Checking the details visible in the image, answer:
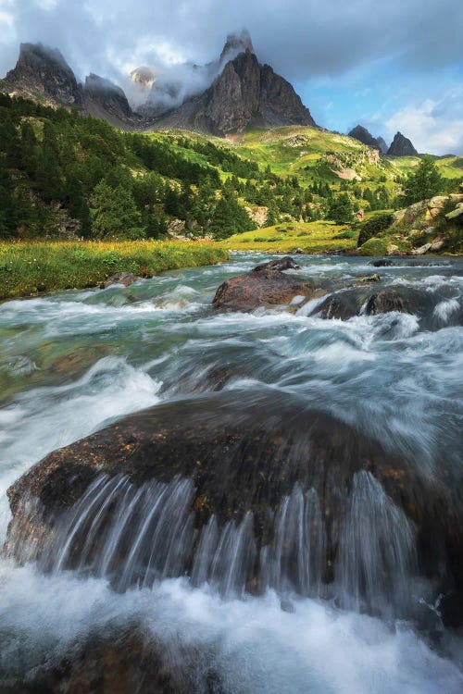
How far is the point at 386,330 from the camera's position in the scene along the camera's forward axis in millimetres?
10750

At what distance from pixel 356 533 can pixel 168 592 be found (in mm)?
1759

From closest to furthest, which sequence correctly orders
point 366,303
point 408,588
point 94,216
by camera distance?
1. point 408,588
2. point 366,303
3. point 94,216

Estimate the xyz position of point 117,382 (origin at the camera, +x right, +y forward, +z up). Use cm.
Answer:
(-245, 821, -76)

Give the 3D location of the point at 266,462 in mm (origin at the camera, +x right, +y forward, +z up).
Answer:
(367, 4055, -1218)

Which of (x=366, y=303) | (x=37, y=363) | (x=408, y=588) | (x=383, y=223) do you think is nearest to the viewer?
(x=408, y=588)

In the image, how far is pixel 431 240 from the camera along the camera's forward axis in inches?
1359

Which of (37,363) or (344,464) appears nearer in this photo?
(344,464)

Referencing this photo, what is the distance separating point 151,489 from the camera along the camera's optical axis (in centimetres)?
393

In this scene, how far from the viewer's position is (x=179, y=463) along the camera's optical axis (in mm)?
4090

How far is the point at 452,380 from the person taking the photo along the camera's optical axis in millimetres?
7070

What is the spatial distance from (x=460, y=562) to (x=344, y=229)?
67.3 meters

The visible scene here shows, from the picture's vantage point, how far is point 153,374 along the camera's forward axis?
866 centimetres

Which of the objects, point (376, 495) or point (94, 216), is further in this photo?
point (94, 216)

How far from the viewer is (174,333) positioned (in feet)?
40.2

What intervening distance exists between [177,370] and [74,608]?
18.4ft

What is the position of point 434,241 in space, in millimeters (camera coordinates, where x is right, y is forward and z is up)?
(17814, 33625, 9292)

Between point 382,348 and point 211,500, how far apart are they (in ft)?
23.8

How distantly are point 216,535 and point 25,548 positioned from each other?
1.91 meters

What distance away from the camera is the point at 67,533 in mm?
3777

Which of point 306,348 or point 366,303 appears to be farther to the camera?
point 366,303

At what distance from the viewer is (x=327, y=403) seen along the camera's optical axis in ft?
18.8

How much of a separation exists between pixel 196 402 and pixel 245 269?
999 inches
